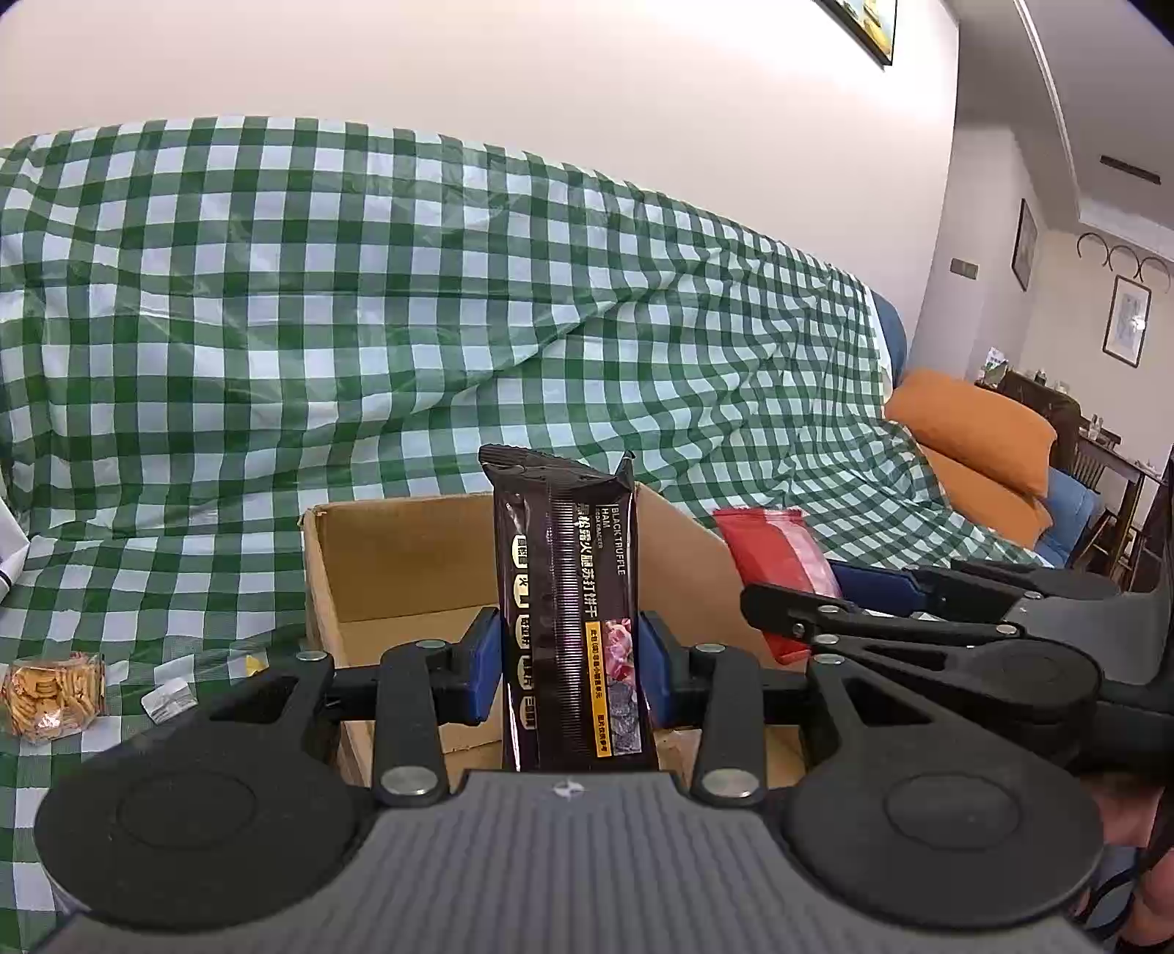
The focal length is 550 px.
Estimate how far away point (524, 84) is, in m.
0.64
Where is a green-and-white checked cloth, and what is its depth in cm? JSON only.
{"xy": [365, 310], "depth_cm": 55.6}
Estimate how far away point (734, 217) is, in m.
0.96
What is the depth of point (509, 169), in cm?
61.6
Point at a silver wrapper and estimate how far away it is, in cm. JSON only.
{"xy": [166, 697], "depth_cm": 28.7}
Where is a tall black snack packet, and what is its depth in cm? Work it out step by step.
Location: (565, 588)
Edge pixels: (500, 613), (637, 602)
Apparent size = sqrt((637 - 500)^2 + (613 - 602)^2) = 137 px
True size ≈ 3.5 cm
Distance from the camera = focal length * true size / apparent size = 550 * 3.5 / 137 = 14.1 cm
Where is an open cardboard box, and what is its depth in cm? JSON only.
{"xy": [381, 544], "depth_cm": 37.0}
